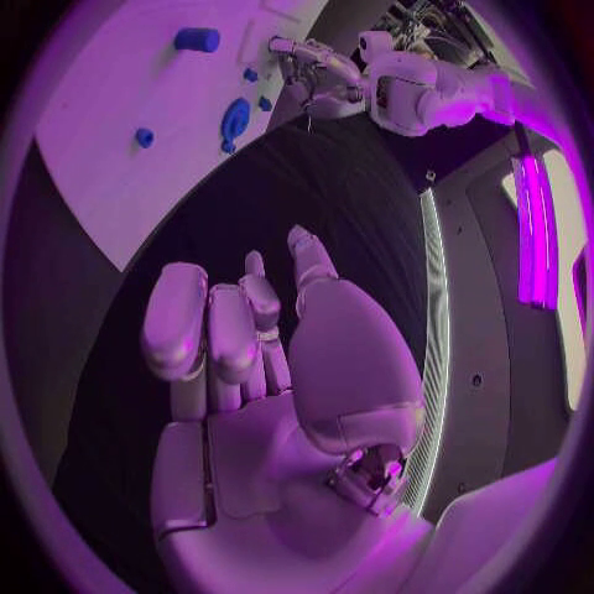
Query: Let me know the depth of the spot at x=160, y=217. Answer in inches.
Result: 7.6in from the camera.
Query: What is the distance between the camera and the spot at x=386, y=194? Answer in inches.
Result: I'd estimate 52.9in.
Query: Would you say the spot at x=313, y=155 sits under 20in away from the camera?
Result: no
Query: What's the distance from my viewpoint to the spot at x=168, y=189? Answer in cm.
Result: It's 18.0cm away.
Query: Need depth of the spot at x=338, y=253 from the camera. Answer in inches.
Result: The camera is 32.7in from the spot at x=338, y=253.
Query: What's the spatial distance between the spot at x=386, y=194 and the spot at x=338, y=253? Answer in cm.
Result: Roughly 103.1cm.
